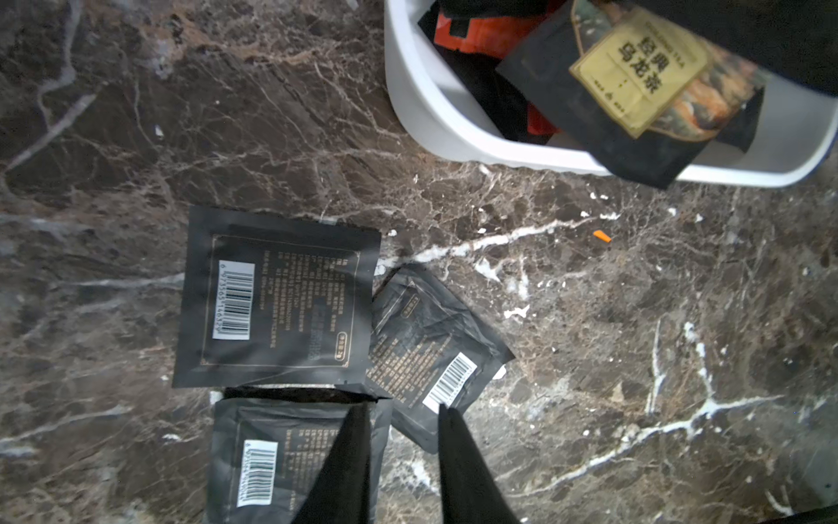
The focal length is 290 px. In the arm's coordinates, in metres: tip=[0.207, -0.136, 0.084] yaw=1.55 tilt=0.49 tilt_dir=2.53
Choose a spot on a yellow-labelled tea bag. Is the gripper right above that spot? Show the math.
Yellow-labelled tea bag: pixel (635, 77)
Spot straight below the gripper: (375, 342)
Error right in the image: about 0.096 m
Error up in the image: about 0.115 m
Image right, in the arm's axes = (cos(yaw), sin(yaw)) = (cos(1.55), sin(1.55)) = (0.021, 1.000)
Image up, in the arm's axes = (-sin(yaw), cos(yaw)) = (-1.000, 0.021)
Move = error right * image right + error up * image up = 0.096 * (0.021, 1.000) + 0.115 * (-1.000, 0.021) = (-0.113, 0.098) m
Goal = tip + move = (0.207, -0.136) + (-0.113, 0.098) = (0.094, -0.038) m
Length of the move = sqrt((-0.113)^2 + 0.098^2) = 0.150 m
Lined up (within 0.02 m)? 0.150 >= 0.02, so no
